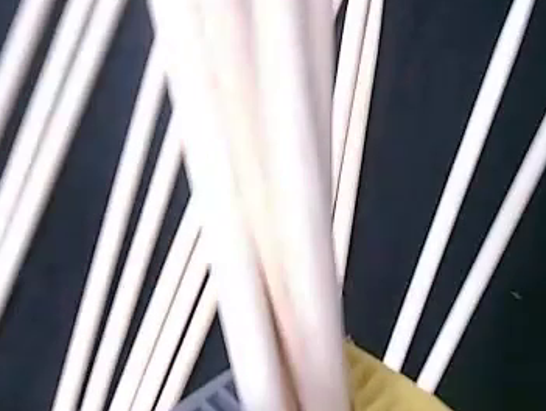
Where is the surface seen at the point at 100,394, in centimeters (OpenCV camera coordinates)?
(-5.0, 5.6, 21.0)

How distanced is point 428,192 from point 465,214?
0.040 feet

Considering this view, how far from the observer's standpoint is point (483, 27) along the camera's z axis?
18.8cm

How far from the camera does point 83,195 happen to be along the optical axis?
204 millimetres

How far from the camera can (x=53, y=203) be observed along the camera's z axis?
205 mm

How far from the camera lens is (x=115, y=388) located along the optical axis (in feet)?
0.690

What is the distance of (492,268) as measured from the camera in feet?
0.642

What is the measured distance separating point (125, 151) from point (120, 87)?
0.056 ft

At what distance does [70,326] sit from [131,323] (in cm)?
1.8

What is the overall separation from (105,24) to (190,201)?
0.169 ft

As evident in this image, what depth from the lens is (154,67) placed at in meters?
0.198

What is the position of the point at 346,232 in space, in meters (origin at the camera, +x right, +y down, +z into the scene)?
(0.021, 0.008, 0.198)

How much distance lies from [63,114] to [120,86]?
18 mm

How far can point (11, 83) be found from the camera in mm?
202

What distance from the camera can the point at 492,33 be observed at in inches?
7.39

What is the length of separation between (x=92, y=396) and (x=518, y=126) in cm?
14.4

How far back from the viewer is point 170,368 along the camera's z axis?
21.0cm

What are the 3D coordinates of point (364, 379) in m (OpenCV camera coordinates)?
(0.016, 0.030, 0.120)
